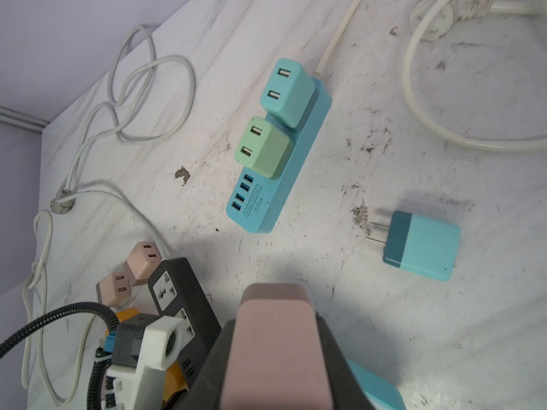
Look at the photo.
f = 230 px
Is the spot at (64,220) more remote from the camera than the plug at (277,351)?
yes
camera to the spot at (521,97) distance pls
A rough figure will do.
about 174 millimeters
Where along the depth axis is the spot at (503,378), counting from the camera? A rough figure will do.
about 167 millimeters
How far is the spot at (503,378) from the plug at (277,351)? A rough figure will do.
about 206 millimeters
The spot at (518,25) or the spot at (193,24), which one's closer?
the spot at (518,25)
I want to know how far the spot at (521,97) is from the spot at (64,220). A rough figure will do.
about 740 millimeters
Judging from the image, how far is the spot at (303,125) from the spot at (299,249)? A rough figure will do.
about 118 millimeters
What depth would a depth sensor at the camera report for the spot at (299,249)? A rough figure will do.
about 247 millimeters
